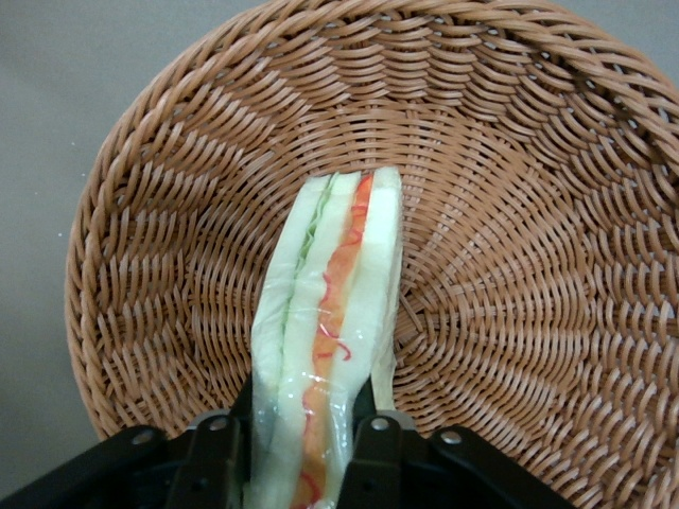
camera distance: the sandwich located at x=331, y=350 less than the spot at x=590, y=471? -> yes
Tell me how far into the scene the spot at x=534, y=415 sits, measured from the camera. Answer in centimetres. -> ~22.1 centimetres
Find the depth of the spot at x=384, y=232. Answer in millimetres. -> ~164 millimetres
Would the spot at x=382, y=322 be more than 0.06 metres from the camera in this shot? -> yes
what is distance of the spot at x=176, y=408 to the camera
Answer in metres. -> ~0.221 metres
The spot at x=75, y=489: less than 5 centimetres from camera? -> no
